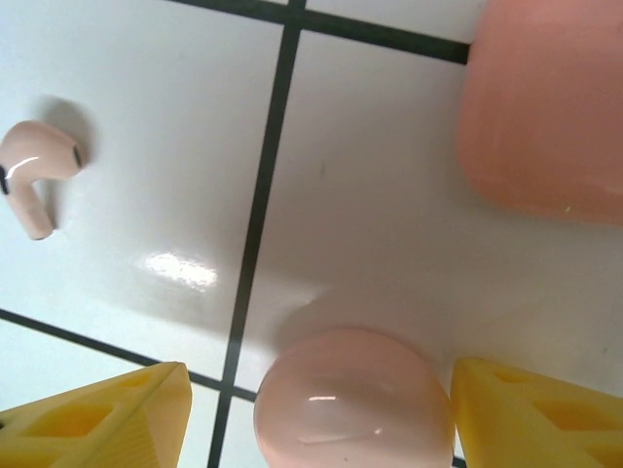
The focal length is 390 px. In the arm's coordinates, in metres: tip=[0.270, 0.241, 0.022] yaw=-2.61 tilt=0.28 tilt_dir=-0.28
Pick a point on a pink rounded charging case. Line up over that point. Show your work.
Pink rounded charging case: pixel (355, 405)
Going straight down, the gripper lands at: (319, 380)
Gap right in the image ≈ 0.010 m
Gap up in the image ≈ -0.003 m
Image right, in the arm's axes = (cos(yaw), sin(yaw)) = (cos(-2.61), sin(-2.61)) = (-0.862, -0.507)
Image up, in the arm's axes = (-sin(yaw), cos(yaw)) = (0.507, -0.862)
Move = gap right × image right + gap up × image up = 0.010 × (-0.862, -0.507) + (-0.003) × (0.507, -0.862) = (-0.010, -0.002) m
Target = tip + move = (0.270, 0.241) + (-0.010, -0.002) = (0.260, 0.239) m
Distance to move = √((-0.010)² + (-0.002)²) = 0.010 m
Lined up already (within 0.02 m)? 0.010 < 0.02, so yes
